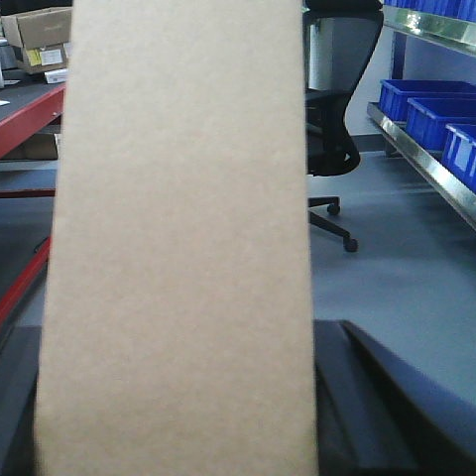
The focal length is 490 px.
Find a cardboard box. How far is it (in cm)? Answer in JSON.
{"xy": [178, 248], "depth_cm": 8.5}
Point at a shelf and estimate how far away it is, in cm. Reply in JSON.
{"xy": [436, 169], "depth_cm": 197.1}
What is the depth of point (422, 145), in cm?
215.0
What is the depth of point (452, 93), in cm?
244.5
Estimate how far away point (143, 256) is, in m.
0.085
